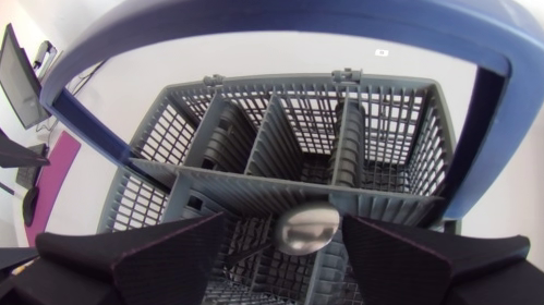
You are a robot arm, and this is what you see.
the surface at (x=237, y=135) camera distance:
217 mm
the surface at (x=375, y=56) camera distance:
302 mm
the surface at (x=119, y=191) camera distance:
190 mm
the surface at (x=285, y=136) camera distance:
209 mm
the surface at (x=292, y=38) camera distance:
378 mm
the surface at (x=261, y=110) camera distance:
213 mm
